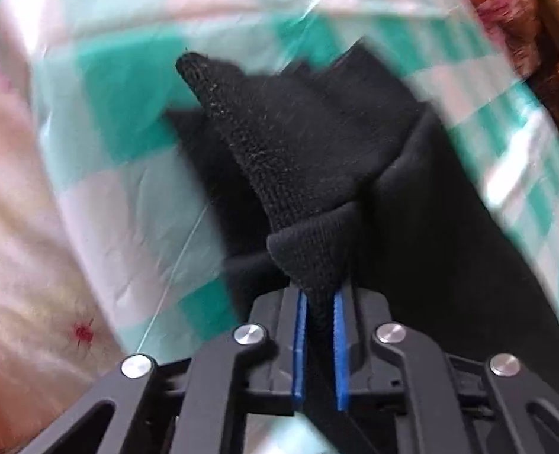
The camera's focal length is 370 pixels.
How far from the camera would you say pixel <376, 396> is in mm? 68 mm
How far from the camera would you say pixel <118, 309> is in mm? 131 mm
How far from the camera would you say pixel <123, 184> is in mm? 134 mm
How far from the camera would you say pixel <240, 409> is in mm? 68 mm
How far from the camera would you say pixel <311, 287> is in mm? 105 mm
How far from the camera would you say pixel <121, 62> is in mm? 138 mm
